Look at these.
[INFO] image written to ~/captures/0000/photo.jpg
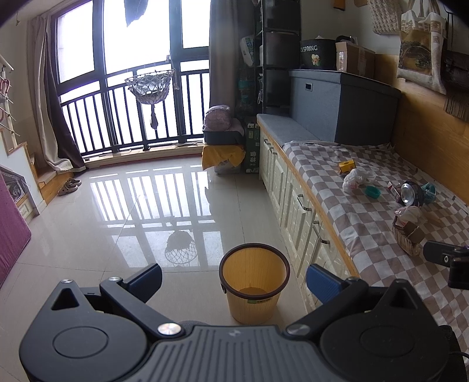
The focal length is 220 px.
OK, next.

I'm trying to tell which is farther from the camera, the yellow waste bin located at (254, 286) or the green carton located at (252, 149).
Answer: the green carton
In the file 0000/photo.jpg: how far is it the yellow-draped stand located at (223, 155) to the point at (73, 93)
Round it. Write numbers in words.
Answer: two hundred five centimetres
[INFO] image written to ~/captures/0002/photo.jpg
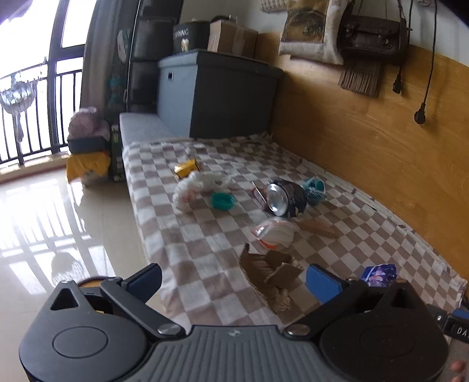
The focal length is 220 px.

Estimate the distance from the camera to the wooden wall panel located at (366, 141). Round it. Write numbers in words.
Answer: fifty-five centimetres
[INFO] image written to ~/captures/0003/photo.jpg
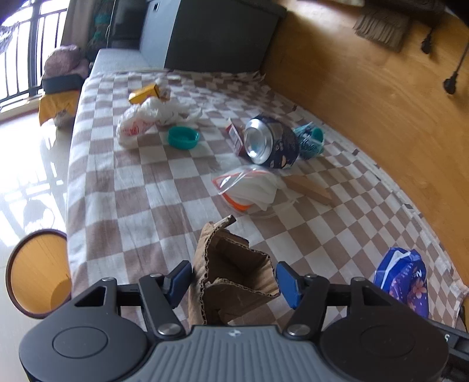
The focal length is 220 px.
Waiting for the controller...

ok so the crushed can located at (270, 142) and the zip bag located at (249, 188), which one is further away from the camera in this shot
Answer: the crushed can
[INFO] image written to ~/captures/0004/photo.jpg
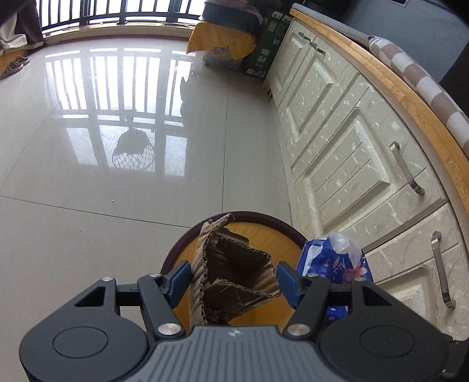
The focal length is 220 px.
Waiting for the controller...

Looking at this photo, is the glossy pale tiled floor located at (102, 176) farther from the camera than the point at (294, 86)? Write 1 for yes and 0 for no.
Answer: 0
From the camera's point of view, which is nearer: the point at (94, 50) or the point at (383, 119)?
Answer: the point at (383, 119)
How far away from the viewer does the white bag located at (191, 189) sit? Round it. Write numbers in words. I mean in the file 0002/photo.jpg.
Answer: forty-three centimetres
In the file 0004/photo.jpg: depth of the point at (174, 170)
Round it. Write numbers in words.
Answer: sixty-five centimetres
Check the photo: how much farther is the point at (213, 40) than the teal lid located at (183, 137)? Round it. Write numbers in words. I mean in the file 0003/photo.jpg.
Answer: eighteen centimetres
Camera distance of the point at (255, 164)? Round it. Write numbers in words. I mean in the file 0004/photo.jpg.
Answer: seventy-five centimetres
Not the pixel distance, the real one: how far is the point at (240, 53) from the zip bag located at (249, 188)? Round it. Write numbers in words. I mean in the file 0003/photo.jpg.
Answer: sixty-two centimetres
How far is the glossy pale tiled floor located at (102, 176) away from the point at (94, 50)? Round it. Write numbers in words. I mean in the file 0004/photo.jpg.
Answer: one hundred twenty-three centimetres
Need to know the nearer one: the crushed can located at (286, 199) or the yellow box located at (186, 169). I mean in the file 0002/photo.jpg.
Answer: the crushed can
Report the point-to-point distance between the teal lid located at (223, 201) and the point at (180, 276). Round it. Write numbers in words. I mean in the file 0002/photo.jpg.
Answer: twenty-two centimetres
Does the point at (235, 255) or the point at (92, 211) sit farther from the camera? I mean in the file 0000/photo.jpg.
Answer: the point at (92, 211)
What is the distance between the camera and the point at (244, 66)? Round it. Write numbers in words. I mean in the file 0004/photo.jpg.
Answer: one hundred ten centimetres
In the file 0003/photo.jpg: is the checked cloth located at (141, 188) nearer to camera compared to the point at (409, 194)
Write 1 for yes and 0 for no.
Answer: 1
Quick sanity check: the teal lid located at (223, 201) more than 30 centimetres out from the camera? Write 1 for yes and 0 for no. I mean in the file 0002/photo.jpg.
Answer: 1
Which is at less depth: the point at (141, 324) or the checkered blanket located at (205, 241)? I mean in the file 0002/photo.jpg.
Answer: the point at (141, 324)
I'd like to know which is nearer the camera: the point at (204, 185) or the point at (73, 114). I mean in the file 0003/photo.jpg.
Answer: the point at (204, 185)
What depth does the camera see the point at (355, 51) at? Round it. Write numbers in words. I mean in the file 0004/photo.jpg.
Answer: thirty-three centimetres
